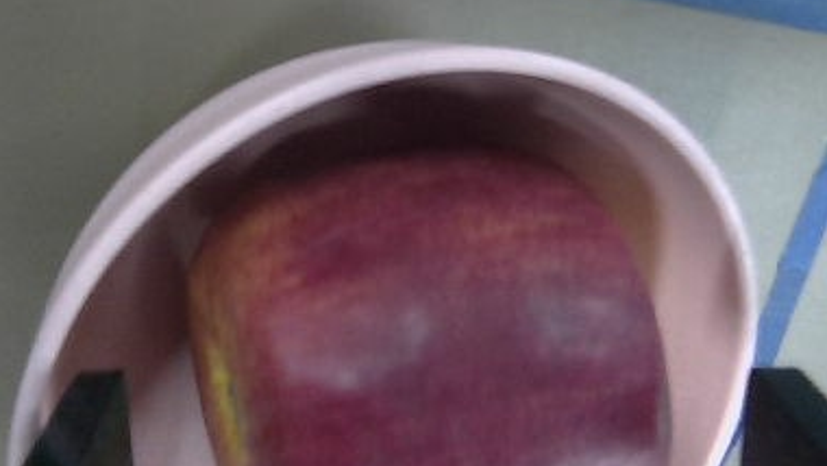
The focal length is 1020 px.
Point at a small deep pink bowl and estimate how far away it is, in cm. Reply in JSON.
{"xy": [712, 310], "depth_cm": 17.1}
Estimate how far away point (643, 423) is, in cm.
14.8
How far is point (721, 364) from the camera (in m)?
0.17
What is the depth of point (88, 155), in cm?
17.9
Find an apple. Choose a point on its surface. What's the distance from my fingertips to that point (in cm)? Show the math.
Where the fingertips would meet: pixel (432, 400), depth ≈ 15.9 cm
Apple: pixel (431, 364), depth ≈ 13.9 cm
Ahead = object depth - fingertip depth = 13.9 - 15.9 = -2.0 cm
Right of the fingertips ≈ -0.2 cm
Down from the fingertips ≈ -1.0 cm
Straight-line distance = √(ahead² + right² + down²) = √((-2.0)² + (-0.2)² + (-1.0)²) = 2.2 cm
